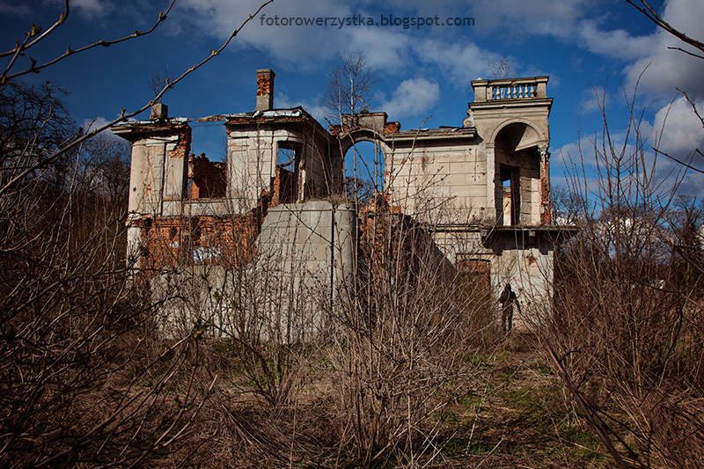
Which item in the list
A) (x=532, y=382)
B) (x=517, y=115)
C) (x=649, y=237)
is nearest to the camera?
(x=649, y=237)

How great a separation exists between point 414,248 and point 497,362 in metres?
5.19

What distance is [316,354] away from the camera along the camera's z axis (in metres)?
4.26

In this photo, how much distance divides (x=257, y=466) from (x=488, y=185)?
45.1 ft

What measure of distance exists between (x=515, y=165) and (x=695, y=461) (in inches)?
584

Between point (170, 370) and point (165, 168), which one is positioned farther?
point (165, 168)

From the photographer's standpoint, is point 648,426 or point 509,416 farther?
point 509,416

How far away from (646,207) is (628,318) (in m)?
1.19

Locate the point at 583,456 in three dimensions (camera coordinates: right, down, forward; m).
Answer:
(2.14, 2.06, 3.88)

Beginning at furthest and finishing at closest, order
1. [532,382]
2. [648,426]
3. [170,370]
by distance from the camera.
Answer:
[532,382] > [648,426] > [170,370]

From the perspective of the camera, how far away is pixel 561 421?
4711 millimetres

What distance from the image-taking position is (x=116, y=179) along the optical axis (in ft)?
77.6

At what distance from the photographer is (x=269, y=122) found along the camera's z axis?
601 inches

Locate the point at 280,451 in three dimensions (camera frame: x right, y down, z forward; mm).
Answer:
(-613, 1856, 3576)

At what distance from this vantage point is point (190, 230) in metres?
6.72

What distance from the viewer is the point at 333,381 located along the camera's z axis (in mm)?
3936

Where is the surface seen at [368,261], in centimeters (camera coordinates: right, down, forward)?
(13, 21, 328)

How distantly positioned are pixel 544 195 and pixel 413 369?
14240 mm

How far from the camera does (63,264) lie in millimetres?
2869

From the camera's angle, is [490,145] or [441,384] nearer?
[441,384]

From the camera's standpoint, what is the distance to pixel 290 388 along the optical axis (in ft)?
15.6

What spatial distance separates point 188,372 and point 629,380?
5076mm

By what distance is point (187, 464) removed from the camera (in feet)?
11.3
